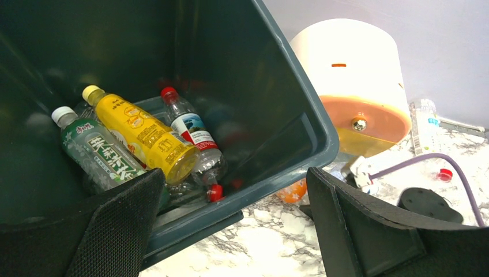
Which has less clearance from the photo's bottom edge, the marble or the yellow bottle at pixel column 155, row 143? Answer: The marble
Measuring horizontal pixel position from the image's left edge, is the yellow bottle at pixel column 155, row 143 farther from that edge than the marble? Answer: No
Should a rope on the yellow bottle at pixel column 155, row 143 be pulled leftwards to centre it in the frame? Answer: No
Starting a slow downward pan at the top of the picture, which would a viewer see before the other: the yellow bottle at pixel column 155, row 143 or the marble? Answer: The yellow bottle
